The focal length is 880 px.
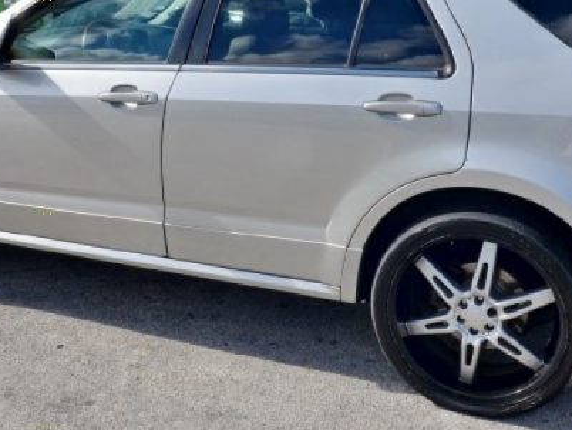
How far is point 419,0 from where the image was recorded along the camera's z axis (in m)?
3.18

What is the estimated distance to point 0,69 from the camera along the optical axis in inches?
155

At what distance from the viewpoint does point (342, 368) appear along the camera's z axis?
366 centimetres

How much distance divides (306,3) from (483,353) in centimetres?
149

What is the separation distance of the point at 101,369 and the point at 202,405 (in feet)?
1.70

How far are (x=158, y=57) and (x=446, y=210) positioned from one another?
136 centimetres

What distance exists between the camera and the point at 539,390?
3165 millimetres

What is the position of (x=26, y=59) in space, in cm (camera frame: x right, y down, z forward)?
(-116, -70, 396)

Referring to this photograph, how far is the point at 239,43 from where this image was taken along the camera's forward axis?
3.50 m

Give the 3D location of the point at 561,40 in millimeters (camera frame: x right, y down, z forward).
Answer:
(948, -598, 2967)

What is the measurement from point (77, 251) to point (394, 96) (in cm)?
164

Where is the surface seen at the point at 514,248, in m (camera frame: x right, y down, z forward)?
(0.79, 0.11, 3.04)

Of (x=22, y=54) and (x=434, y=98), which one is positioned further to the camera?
(x=22, y=54)

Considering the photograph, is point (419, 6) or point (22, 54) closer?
point (419, 6)

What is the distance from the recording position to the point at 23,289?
444cm

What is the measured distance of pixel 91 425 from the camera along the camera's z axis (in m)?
3.25

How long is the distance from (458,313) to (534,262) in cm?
35

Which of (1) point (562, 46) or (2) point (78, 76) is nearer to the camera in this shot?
(1) point (562, 46)

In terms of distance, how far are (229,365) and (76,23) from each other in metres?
1.64

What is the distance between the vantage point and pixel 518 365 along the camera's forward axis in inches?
128

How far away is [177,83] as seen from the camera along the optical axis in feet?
11.6
